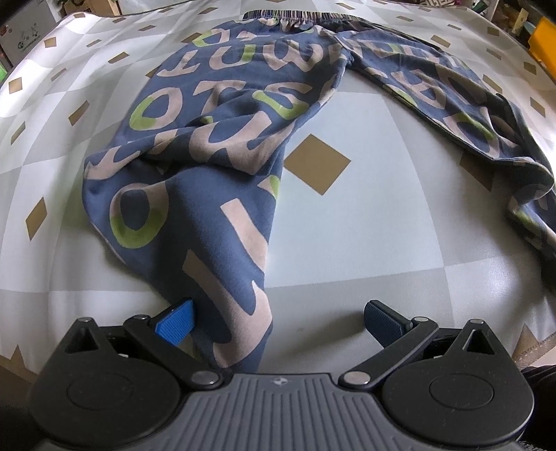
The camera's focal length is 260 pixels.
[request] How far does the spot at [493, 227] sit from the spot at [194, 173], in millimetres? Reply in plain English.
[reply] The straight-line distance between the spot at [194, 173] and the spot at [493, 227] is 243 mm.
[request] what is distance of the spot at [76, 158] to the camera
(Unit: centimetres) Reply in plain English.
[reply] The camera sees the spot at [76, 158] at a depth of 22.6 cm.
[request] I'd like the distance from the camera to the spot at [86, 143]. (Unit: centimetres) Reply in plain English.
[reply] The estimated depth of the spot at [86, 143] from the camera is 23.1 cm.
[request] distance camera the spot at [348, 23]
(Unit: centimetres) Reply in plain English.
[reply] Along the camera's viewing axis, the spot at [348, 23] is 31.0 cm out.
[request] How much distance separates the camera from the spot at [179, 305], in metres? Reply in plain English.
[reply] The distance between the lens and the spot at [179, 305] is 0.123 m.
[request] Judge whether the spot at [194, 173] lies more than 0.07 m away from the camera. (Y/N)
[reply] Y
